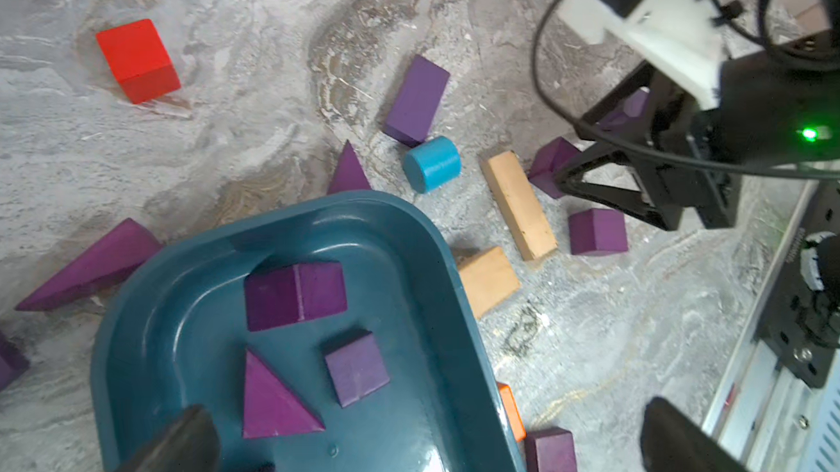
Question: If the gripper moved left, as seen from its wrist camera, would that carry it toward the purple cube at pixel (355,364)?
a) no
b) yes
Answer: b

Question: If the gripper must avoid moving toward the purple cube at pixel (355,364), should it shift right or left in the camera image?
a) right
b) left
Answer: a

